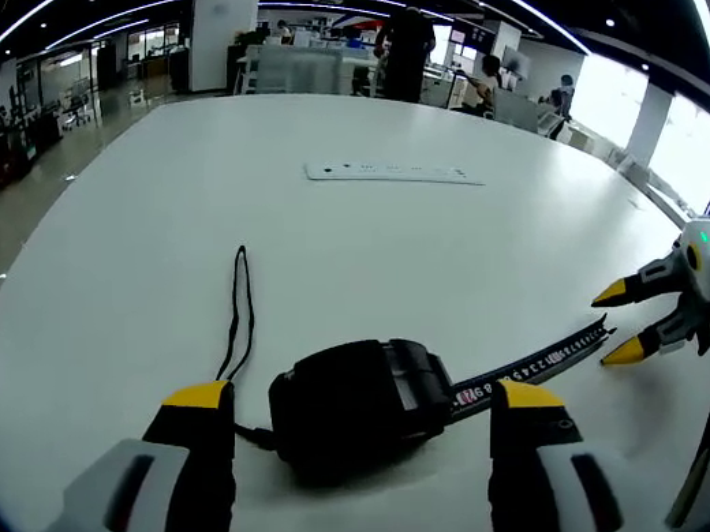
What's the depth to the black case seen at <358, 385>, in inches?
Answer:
3.9 in
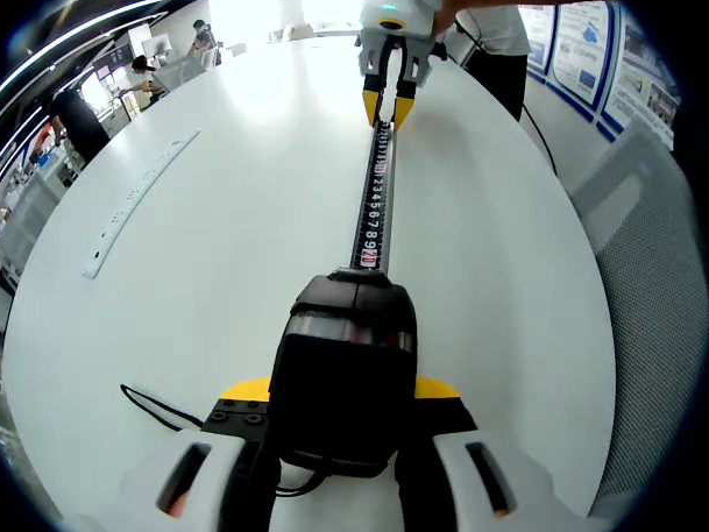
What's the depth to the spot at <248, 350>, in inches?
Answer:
5.6 in
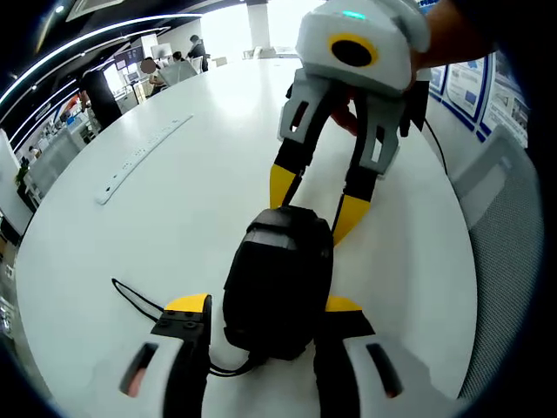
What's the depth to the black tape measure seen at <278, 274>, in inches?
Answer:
2.6 in
